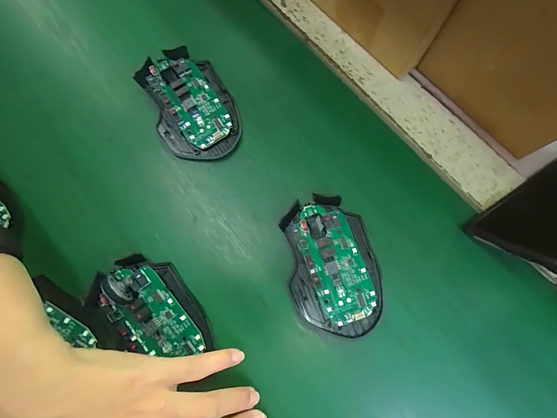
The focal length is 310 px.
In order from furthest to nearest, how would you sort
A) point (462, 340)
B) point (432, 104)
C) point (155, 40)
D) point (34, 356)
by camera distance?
point (155, 40)
point (432, 104)
point (462, 340)
point (34, 356)

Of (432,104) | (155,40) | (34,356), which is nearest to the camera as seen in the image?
(34,356)

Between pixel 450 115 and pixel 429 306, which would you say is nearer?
pixel 429 306

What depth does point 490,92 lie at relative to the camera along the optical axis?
0.261 meters

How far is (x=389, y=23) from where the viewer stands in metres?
0.273

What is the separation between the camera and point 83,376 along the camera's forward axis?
0.599 feet

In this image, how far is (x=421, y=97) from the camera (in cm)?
29.2

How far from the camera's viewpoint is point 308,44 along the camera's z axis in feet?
1.016

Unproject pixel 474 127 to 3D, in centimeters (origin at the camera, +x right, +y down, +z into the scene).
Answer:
(18.1, -7.6, 29.1)

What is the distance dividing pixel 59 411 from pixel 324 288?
0.182m

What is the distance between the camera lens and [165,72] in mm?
294

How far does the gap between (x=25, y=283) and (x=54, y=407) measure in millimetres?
78

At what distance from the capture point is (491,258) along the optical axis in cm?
26.5

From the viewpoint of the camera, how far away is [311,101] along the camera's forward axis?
334 mm

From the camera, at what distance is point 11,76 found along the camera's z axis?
337 millimetres

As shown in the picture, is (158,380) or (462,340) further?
(462,340)

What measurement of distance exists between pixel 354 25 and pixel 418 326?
280 millimetres

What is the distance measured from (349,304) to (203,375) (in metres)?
0.119

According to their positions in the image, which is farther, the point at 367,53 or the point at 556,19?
the point at 367,53

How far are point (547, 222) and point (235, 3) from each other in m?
0.354

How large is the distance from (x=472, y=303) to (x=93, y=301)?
31.0cm

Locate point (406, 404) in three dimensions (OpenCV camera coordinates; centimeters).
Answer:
(10.3, 15.7, 25.2)

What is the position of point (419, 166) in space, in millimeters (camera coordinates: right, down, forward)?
(135, -40, 301)
